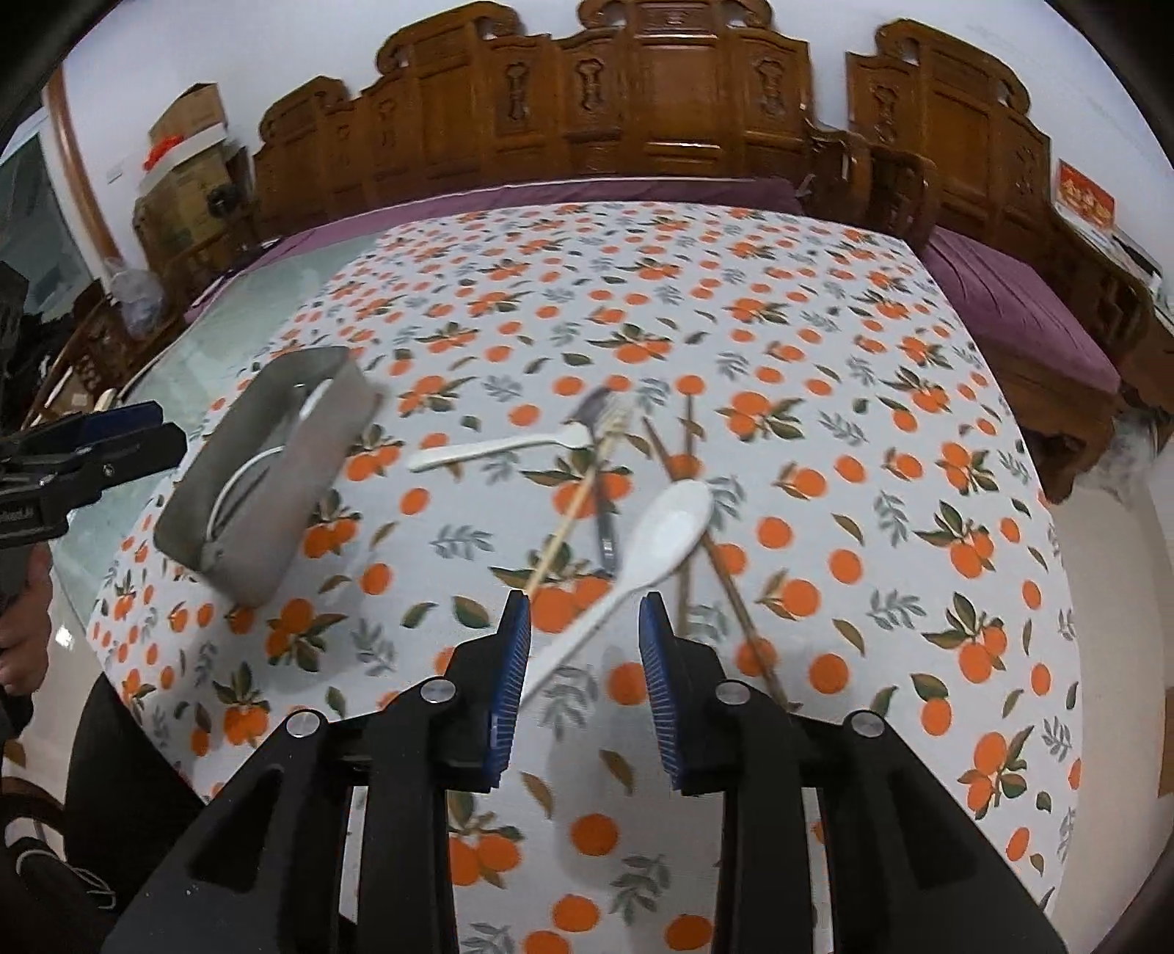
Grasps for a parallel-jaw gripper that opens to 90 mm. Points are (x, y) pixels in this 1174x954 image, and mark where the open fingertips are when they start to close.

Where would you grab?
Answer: [[629, 510], [707, 569]]

